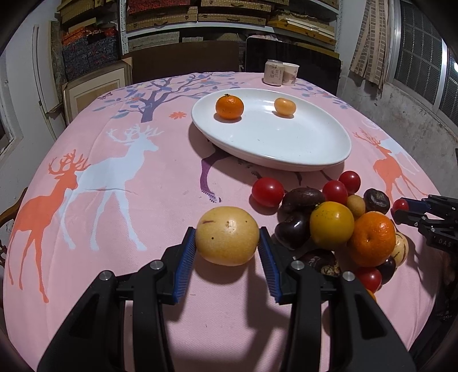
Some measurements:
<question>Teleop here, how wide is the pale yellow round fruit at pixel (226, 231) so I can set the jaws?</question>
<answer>It's about 4.1 centimetres across.</answer>
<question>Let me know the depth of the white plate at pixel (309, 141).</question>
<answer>Roughly 25.6 centimetres from the viewpoint.</answer>
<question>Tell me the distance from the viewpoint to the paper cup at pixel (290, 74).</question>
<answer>It's about 49.6 centimetres away.</answer>
